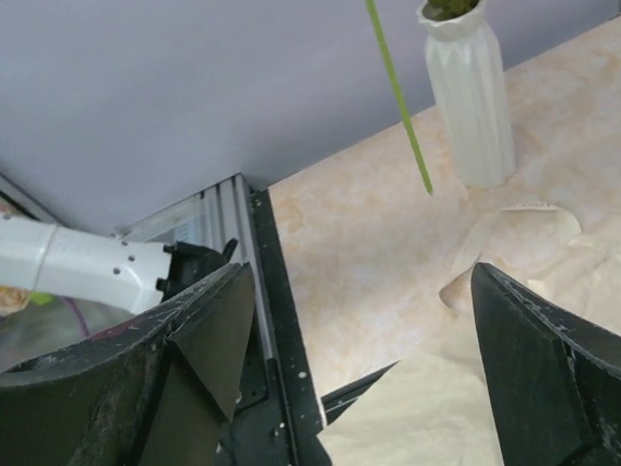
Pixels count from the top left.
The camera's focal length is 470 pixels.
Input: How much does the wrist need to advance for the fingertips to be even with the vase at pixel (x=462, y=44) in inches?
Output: Approx. 13.6 inches.
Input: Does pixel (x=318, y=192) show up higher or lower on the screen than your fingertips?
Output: Pixel (x=318, y=192) is higher in the 2D image.
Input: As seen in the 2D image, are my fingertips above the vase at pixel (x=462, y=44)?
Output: No.
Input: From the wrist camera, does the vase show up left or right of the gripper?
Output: Should be right.
